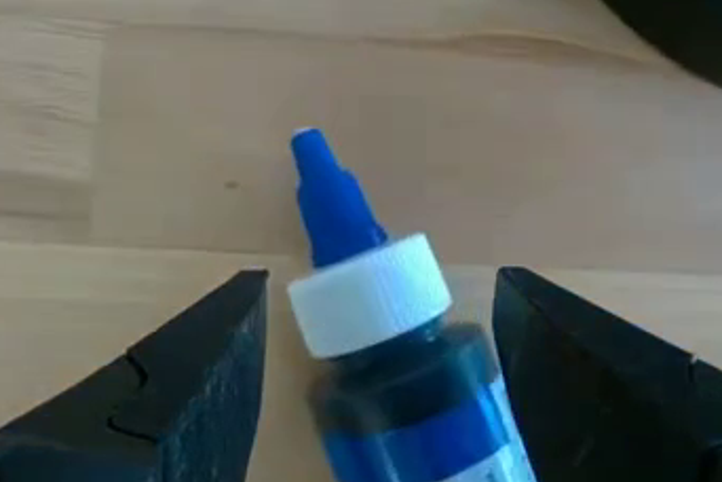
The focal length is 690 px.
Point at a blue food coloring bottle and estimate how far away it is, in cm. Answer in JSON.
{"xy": [429, 464], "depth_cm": 11.0}
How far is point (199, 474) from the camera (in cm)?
7.0
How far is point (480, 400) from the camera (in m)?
0.113
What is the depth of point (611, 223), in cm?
15.5
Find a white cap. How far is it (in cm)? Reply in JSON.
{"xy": [368, 299], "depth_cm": 11.6}
